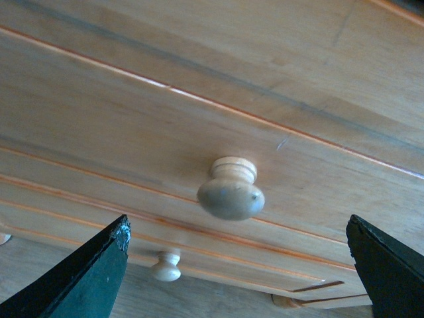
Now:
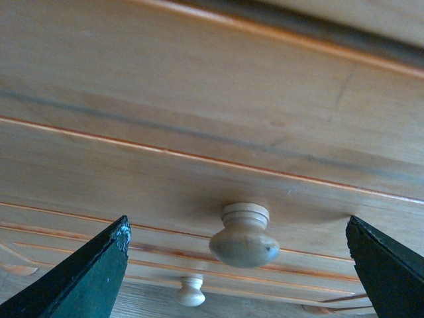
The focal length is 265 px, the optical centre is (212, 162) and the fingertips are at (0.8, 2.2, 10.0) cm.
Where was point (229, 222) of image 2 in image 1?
[219, 173]
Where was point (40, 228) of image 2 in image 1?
[23, 181]
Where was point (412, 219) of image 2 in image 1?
[386, 188]
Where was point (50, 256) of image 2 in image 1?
[27, 219]
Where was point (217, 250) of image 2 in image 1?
[204, 199]
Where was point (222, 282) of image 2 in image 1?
[199, 260]
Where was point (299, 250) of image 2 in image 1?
[279, 222]
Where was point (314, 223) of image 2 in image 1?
[297, 188]
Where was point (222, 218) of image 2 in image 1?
[211, 172]
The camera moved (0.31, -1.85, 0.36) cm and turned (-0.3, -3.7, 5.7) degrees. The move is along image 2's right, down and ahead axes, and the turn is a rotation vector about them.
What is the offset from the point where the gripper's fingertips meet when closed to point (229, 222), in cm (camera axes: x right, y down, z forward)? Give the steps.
In image 1: (219, 173)
Lens distortion: small
With the camera's turn undone = (219, 173) rotated by (0.3, 3.7, -5.7) degrees = (237, 170)
Disparity in y = 170 - 222 = -52 px
Pixels from centre = 170 - 162 = 8 px
Depth = (focal length * move down - pixels from centre * move ahead) / disparity = (265 * (-1.85) - 8 * 0.36) / (-52) = (-490.25 - 2.88) / (-52) = -493.13 / (-52) = 9.5 cm
Right of the camera = (x - centre x) * depth / focal length = (229 - 212) * 9.5 / 265 = 0.6 cm
Down from the camera = (y - centre y) * depth / focal length = (222 - 162) * 9.5 / 265 = 2.2 cm
Offset = (right, down, depth) - fingertips = (0.6, 2.2, 9.5) - (0.8, 2.2, 10.0) = (-0.2, 0.0, -0.5) cm
Between the fingers? yes
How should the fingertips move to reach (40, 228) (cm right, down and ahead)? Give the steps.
In image 1: (23, 181)
Lens distortion: small
With the camera's turn undone = (23, 181) rotated by (0.3, 3.7, -5.7) degrees = (50, 196)
Disparity in y = 196 - 228 = -32 px
Pixels from centre = 196 - 162 = 34 px
Depth = (focal length * move down - pixels from centre * move ahead) / disparity = (265 * (-1.85) - 34 * 0.36) / (-32) = (-490.25 - 12.24) / (-32) = -502.49 / (-32) = 15.7 cm
Right of the camera = (x - centre x) * depth / focal length = (40 - 212) * 15.7 / 265 = -10.2 cm
Down from the camera = (y - centre y) * depth / focal length = (228 - 162) * 15.7 / 265 = 3.9 cm
Offset = (right, down, depth) - fingertips = (-10.2, 3.9, 15.7) - (0.8, 2.2, 10.0) = (-11.0, 1.7, 5.7) cm
Between the fingers? no
